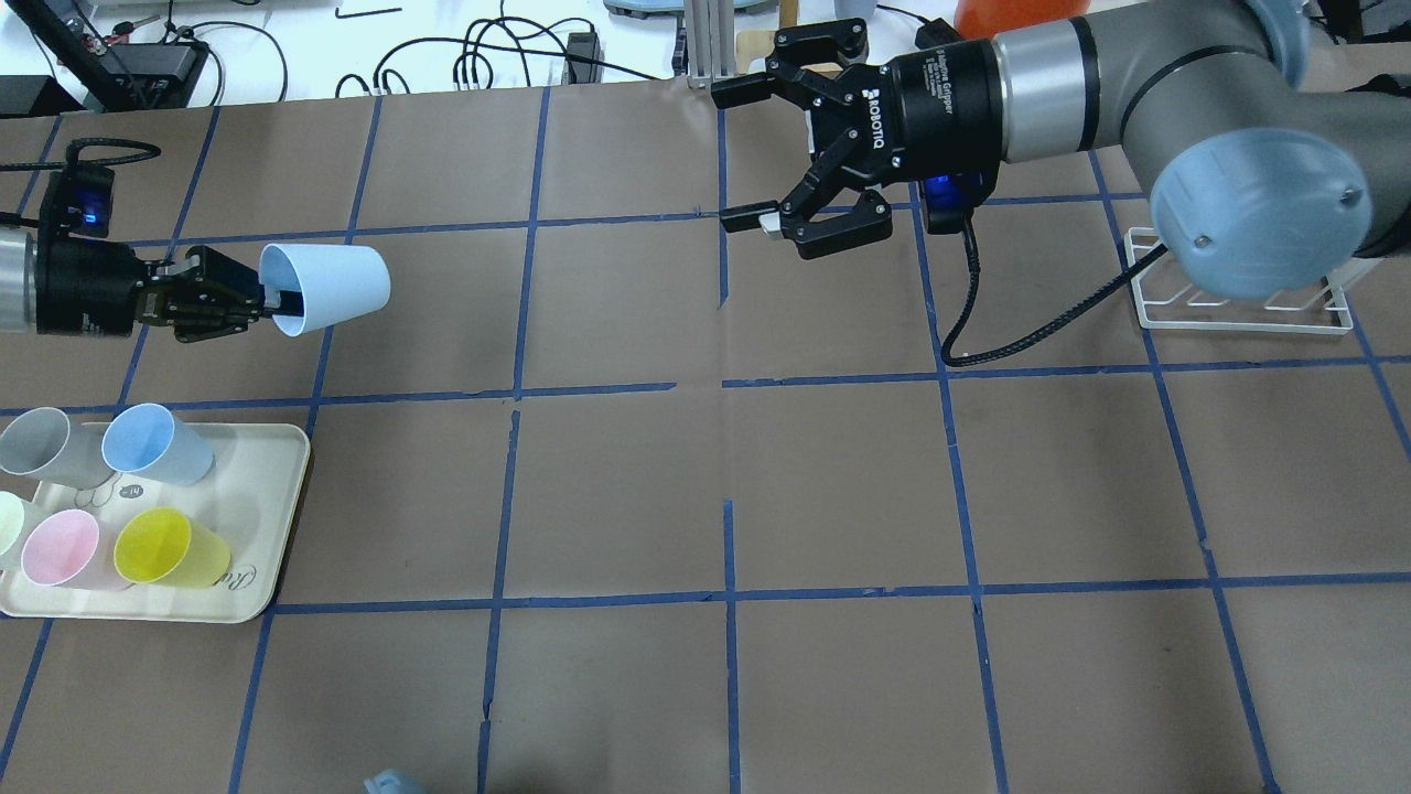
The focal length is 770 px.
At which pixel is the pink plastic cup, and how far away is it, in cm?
(60, 546), 79.0 cm
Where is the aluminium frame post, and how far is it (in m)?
(710, 24), 0.973 m
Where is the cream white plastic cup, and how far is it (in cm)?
(12, 510), 80.1 cm
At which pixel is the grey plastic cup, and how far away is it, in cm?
(47, 446), 84.1 cm
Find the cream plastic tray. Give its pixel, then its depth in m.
(249, 492), 0.861 m
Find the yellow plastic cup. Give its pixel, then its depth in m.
(162, 545), 0.804 m
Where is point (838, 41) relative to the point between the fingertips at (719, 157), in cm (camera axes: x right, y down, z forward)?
7.5, -6.8, -1.7
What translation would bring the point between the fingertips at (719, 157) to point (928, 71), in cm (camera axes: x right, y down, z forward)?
11.8, -2.9, -6.5
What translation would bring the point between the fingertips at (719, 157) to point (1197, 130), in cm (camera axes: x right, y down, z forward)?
22.1, 3.3, -14.5
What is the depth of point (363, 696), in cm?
76.5
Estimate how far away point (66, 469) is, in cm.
82.7
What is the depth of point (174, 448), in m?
0.808
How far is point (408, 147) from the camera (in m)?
1.054
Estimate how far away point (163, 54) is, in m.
1.238
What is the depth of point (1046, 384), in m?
0.864
